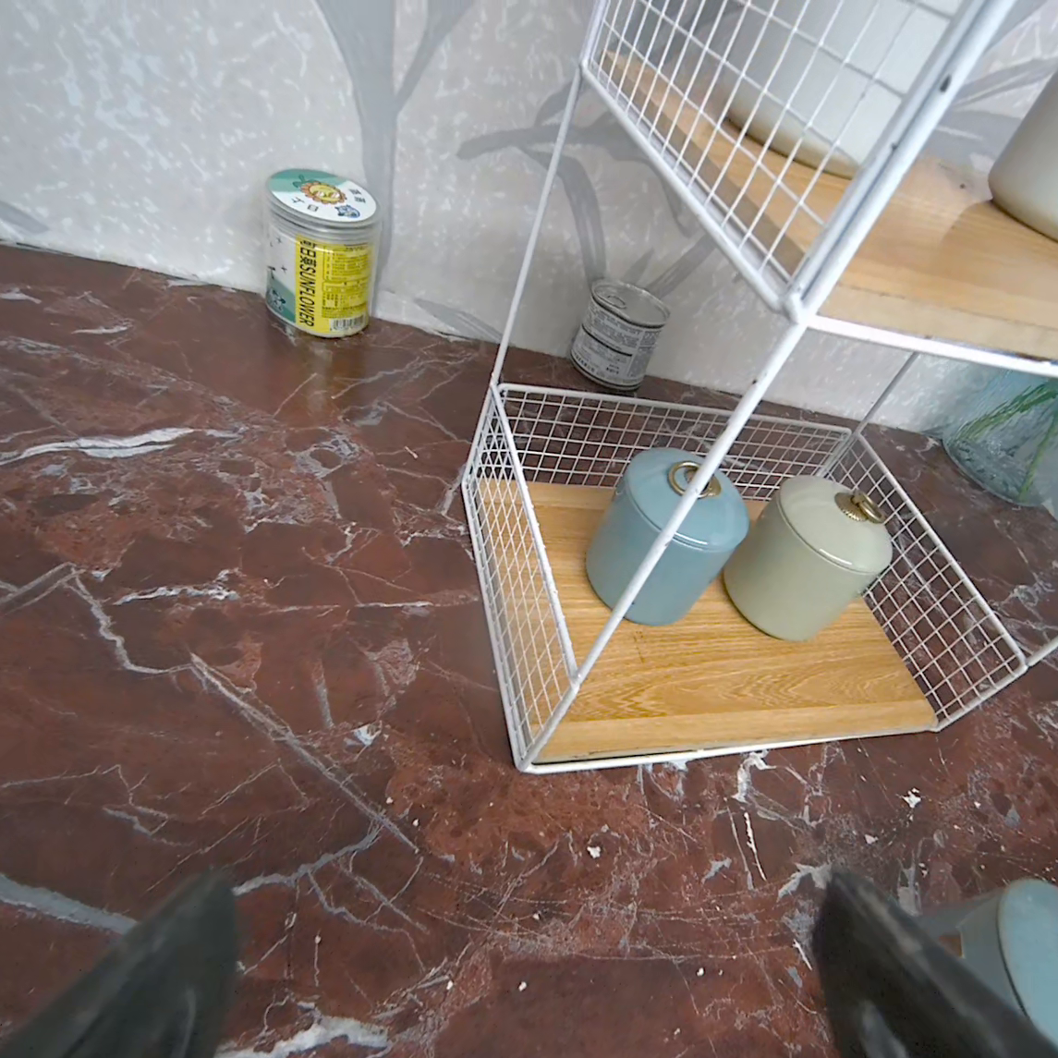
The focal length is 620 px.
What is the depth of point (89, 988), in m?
0.071
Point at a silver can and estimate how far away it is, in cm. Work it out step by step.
Pixel: (626, 317)
Edge pixels: (581, 320), (652, 350)
Apparent size = sqrt((652 - 581)**2 + (350 - 320)**2) = 77 px
Physical size ~ 6.8 cm
Distance from the camera = focal length * physical size / apparent size = 620 * 6.8 / 77 = 54.8 cm
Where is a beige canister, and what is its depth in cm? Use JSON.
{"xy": [817, 548], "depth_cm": 36.3}
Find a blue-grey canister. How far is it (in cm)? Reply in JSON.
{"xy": [656, 479], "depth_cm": 34.7}
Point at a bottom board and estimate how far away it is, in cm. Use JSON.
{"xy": [699, 683], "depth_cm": 37.4}
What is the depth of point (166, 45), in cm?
41.6
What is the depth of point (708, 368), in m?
0.667
